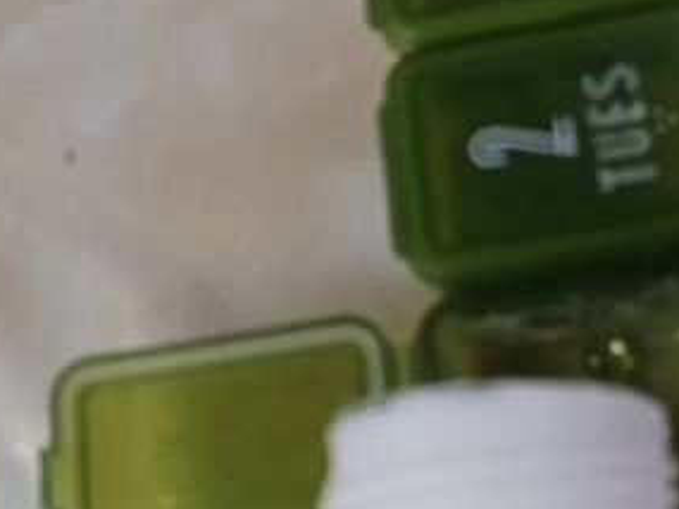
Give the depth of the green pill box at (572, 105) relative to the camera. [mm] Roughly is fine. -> 133
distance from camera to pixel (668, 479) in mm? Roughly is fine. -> 80
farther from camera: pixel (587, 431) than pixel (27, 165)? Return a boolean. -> False
